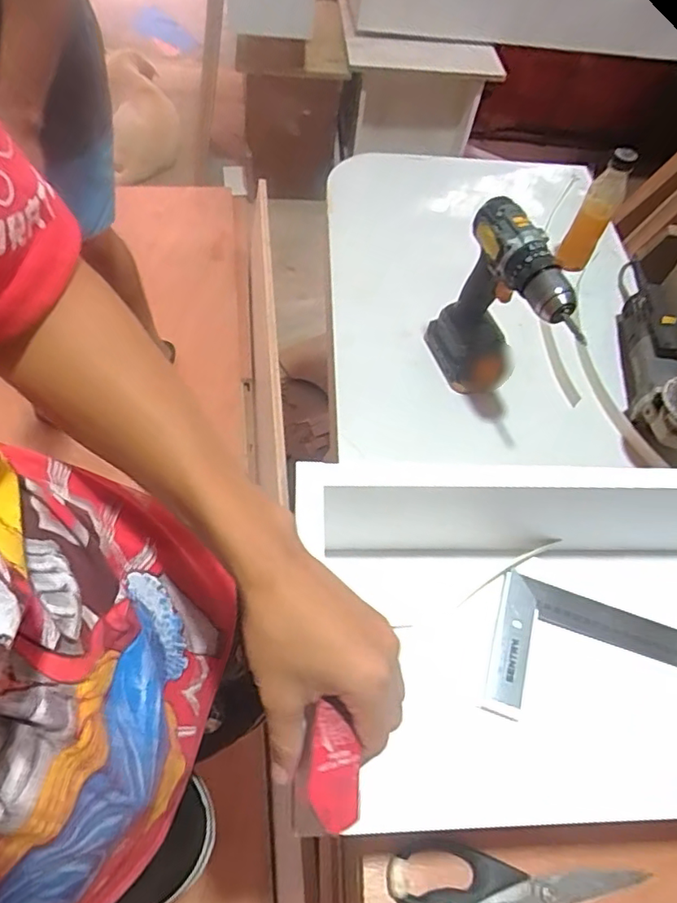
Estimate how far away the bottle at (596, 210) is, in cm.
82.4
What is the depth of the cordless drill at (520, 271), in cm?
66.1
